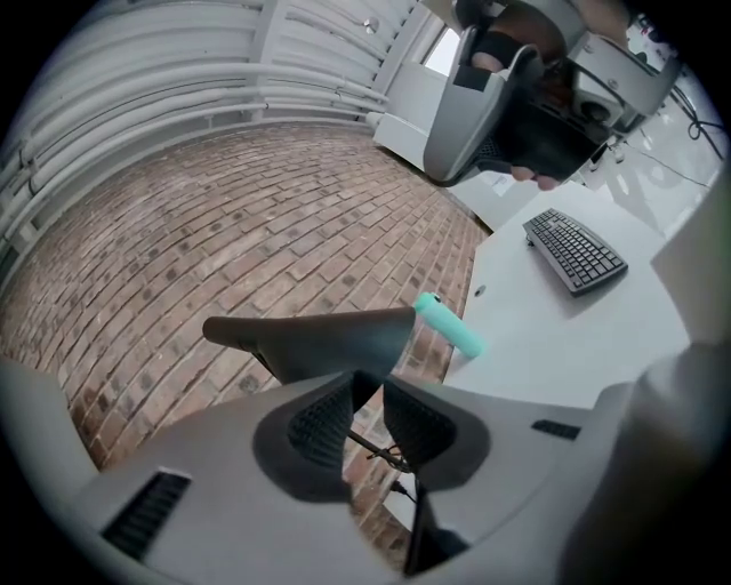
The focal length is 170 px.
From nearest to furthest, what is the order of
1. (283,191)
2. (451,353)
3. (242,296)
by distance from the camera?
(242,296) < (451,353) < (283,191)

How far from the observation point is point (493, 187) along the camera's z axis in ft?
3.460

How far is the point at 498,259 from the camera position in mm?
636

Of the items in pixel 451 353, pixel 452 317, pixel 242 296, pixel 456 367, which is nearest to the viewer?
pixel 242 296

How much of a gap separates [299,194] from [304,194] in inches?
0.74

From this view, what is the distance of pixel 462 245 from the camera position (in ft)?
3.101

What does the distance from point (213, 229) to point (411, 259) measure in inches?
27.45

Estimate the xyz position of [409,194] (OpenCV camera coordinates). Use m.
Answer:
(0.270, -0.627, 0.992)

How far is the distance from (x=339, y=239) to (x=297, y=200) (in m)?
0.242

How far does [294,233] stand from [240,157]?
617 millimetres

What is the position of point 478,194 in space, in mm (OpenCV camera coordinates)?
(888, -790, 1129)

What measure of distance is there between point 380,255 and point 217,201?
617 millimetres

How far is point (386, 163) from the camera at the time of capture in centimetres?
115.5

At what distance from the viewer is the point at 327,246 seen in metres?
0.533

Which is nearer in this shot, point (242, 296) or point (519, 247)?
point (242, 296)

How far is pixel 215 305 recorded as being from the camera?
1.062 feet

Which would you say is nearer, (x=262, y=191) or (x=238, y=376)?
(x=238, y=376)

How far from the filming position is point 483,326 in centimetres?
47.0

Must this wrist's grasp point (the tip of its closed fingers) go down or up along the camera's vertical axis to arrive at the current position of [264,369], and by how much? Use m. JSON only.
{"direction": "down", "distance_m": 0.107}

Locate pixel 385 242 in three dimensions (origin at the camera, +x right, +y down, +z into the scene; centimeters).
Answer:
(7.2, -19.7, 65.3)

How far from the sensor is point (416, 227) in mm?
811

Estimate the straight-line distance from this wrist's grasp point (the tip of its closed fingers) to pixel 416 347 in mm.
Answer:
403

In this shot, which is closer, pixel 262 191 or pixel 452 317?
pixel 452 317

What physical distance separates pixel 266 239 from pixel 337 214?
0.290 m

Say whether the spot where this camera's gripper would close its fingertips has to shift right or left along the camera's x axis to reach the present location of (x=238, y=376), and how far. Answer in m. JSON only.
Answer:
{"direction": "left", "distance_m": 0.272}

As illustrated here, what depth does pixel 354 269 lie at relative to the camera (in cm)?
53.2

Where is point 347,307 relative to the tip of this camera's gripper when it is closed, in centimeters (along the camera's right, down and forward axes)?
(-6.0, -1.4, 34.9)
